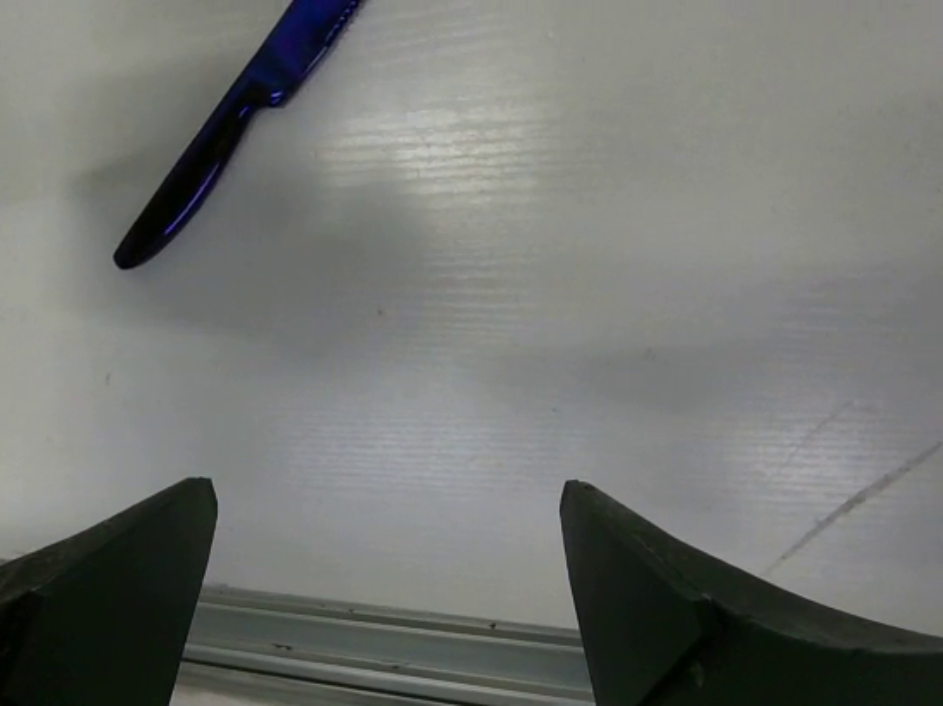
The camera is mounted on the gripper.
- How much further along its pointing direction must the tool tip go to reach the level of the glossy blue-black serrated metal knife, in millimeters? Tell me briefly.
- 169 mm in the pointing direction.
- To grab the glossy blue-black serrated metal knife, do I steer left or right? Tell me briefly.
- My answer: left.
